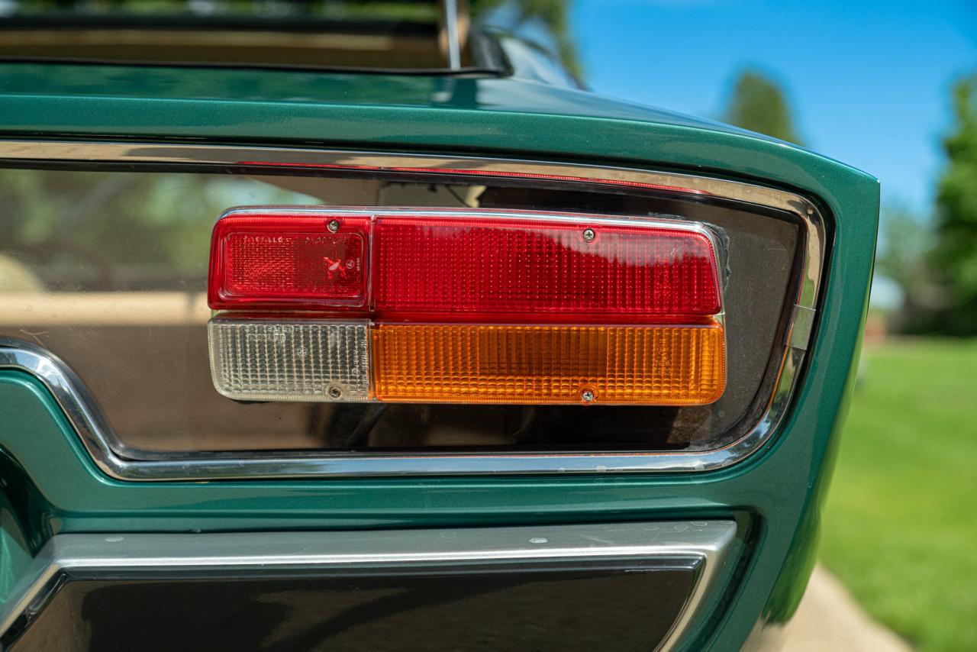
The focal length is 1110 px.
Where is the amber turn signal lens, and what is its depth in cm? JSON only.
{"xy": [548, 363], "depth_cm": 64.2}
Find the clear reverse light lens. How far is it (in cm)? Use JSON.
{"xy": [289, 359], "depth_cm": 63.6}
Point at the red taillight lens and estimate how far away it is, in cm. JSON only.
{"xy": [466, 307], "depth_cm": 63.6}
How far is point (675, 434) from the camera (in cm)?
67.8
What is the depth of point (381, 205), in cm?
65.1
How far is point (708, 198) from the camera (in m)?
0.651
